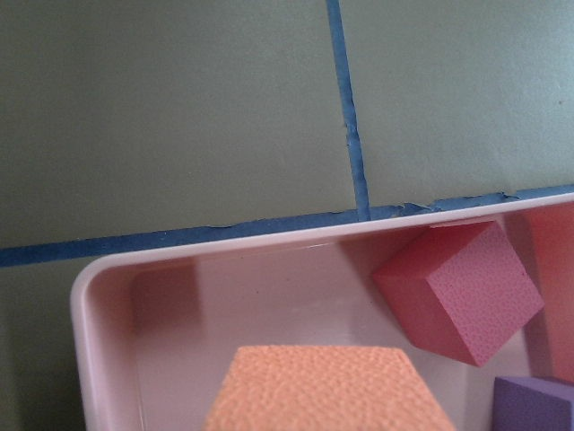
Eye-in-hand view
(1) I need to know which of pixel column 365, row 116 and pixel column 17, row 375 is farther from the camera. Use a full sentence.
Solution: In terms of distance to the camera, between pixel column 365, row 116 and pixel column 17, row 375 the larger belongs to pixel column 365, row 116.
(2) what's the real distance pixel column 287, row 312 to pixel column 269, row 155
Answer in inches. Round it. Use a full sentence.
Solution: Taking depth into account, pixel column 287, row 312 and pixel column 269, row 155 are 4 inches apart.
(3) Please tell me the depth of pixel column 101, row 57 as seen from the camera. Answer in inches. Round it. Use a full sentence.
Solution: The camera is separated from pixel column 101, row 57 by 10 inches.
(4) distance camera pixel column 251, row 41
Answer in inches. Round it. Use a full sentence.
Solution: From the lens, pixel column 251, row 41 is about 11 inches away.
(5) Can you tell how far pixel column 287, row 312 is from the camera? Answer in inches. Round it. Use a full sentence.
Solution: The distance between the lens and pixel column 287, row 312 is 11 inches.
